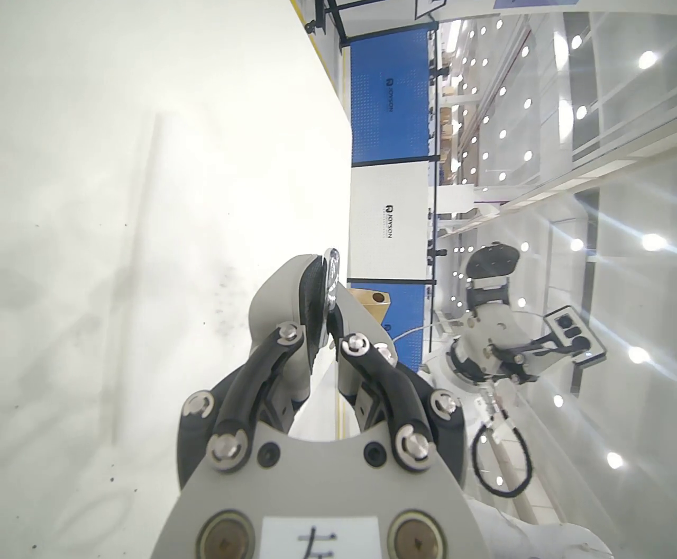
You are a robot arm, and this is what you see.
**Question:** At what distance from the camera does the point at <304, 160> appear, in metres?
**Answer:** approx. 0.36 m

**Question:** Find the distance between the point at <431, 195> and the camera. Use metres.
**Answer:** approx. 2.84 m

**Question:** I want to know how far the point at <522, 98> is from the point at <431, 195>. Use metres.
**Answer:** approx. 4.65 m

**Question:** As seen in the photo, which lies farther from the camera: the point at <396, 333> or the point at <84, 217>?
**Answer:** the point at <396, 333>

